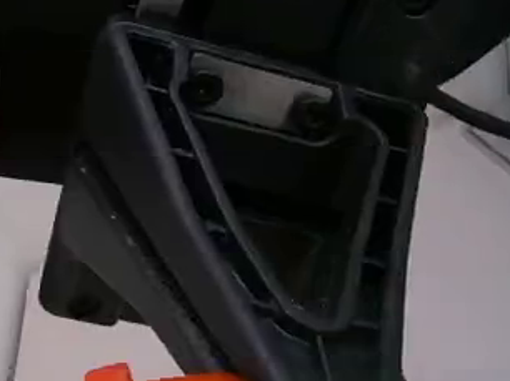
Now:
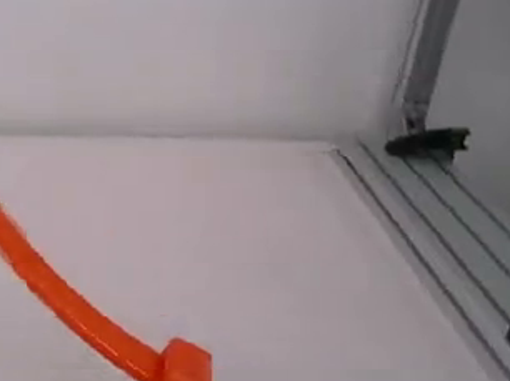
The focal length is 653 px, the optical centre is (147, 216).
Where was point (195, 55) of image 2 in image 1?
hidden
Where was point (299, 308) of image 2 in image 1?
[481, 316]
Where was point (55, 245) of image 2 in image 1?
hidden
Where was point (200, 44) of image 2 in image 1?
hidden
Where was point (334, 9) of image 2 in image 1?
hidden
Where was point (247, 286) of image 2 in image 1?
[425, 309]
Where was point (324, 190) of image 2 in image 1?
[467, 179]
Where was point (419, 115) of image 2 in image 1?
out of view
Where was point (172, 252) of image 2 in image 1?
hidden
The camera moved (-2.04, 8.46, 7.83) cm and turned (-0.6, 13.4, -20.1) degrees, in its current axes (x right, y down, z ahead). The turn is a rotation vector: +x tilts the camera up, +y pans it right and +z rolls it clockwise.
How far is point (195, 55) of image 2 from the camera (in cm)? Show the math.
In image 1: hidden, so can't triangulate
Depth by eye ≈ 87.7 cm
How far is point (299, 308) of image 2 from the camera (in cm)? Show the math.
In image 1: (481, 316)
Lens distortion: small
Without the rotation = (481, 316) rotated by (0.6, -13.4, 20.1) degrees = (261, 377)
Parallax in y = 377 − 308 = 69 px
Pixels from centre = 377 − 216 = 161 px
Depth = (focal length × move down − pixels from centre × move ahead) ÷ parallax = (653 × 8.46 − 161 × 7.83) ÷ 69 = (5524.38 − 1260.63) ÷ 69 = 4263.75 ÷ 69 = 61.8 cm
